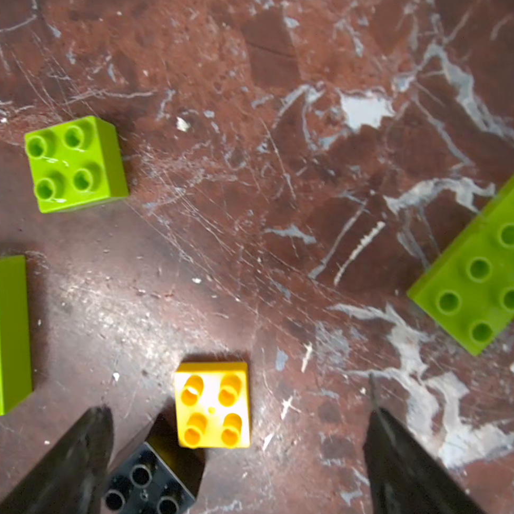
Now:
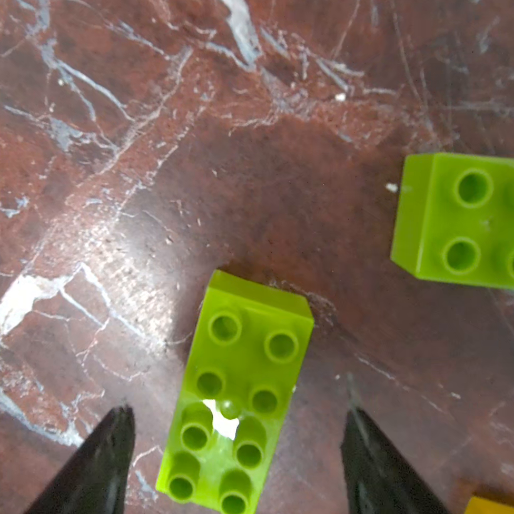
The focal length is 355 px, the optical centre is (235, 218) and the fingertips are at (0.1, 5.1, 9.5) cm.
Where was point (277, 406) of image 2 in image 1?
out of view
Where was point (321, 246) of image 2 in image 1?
[23, 217]
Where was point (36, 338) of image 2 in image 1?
out of view
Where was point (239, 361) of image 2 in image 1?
out of view
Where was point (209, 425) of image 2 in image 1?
out of view
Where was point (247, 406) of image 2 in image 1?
out of view
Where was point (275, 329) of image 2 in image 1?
out of view
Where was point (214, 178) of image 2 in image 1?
out of view
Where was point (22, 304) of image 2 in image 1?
out of view
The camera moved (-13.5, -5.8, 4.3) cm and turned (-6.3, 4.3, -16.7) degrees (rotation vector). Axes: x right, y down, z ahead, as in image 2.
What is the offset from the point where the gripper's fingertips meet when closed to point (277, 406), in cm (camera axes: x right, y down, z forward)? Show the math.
Same point in image 1: out of view, so can't triangulate
Depth by eye ≈ 10.2 cm
Right of the camera ≈ 1.2 cm
Down from the camera ≈ 5.0 cm
From the fingertips = (right, down, depth) - fingertips = (1.2, 5.0, 10.2) - (0.1, 5.1, 9.5) = (1.1, -0.1, 0.7) cm
Is that point where the fingertips would close? maybe
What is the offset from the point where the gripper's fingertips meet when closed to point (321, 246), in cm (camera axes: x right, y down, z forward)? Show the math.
Same point in image 1: (23, 217)
Lens distortion: small
With the camera's turn undone = (23, 217) rotated by (6.3, -4.3, 16.7) degrees = (-3, 108)
Disparity in x = -3 - 321 = -324 px
Pixels from centre = -3 - 235 = -238 px
Depth = (focal length × move right - pixels from centre × move ahead) / disparity = (355 × (-13.5) - (-238) × 4.3) / (-324) = (-4792.5 - (-1023.4)) / (-324) = -3769.1 / (-324) = 11.6 cm
Right of the camera = (x - centre x) × depth / focal length = (321 - 235) × 11.6 / 355 = 2.8 cm
Down from the camera = (y - centre y) × depth / focal length = (246 - 218) × 11.6 / 355 = 0.9 cm
From the fingertips = (right, down, depth) - fingertips = (2.8, 0.9, 11.6) - (0.1, 5.1, 9.5) = (2.7, -4.2, 2.1) cm
Is that point where the fingertips would close? no
